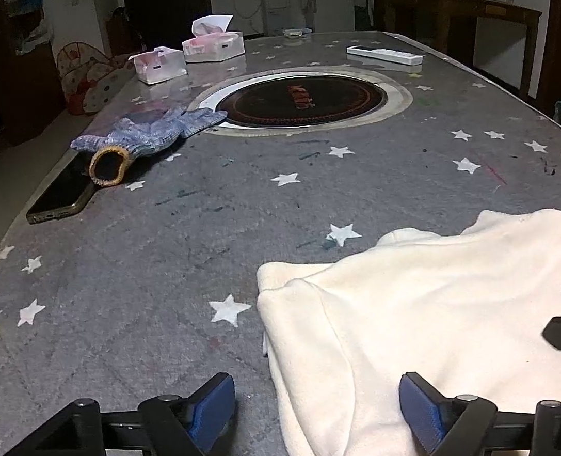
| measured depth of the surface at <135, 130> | 42.9cm |
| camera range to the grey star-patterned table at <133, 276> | 25.3cm |
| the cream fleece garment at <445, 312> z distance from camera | 17.2cm |
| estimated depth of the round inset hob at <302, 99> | 51.6cm |
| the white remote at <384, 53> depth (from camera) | 66.9cm |
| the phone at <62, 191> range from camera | 36.8cm |
